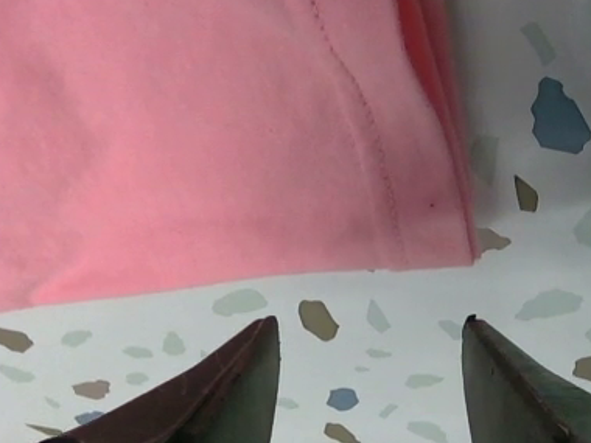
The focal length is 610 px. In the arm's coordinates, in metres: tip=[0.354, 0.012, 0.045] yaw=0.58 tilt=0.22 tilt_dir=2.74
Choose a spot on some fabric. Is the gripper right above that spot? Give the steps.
Fabric: pixel (142, 86)
Spot straight below the gripper: (385, 241)
Gap right in the picture ≈ -0.061 m
Gap up in the picture ≈ 0.045 m
Picture right, in the arm's axes = (cos(yaw), sin(yaw)) = (cos(0.58), sin(0.58)) = (0.836, 0.548)
Picture up, in the arm's axes = (-sin(yaw), cos(yaw)) = (-0.548, 0.836)
Move = gap right × picture right + gap up × picture up = -0.061 × (0.836, 0.548) + 0.045 × (-0.548, 0.836) = (-0.076, 0.004) m
Goal = tip + move = (0.354, 0.012) + (-0.076, 0.004) = (0.278, 0.016) m
Distance to move = √((-0.076)² + 0.004²) = 0.076 m
Lined up (within 0.02 m)? 0.076 ≥ 0.02, so no
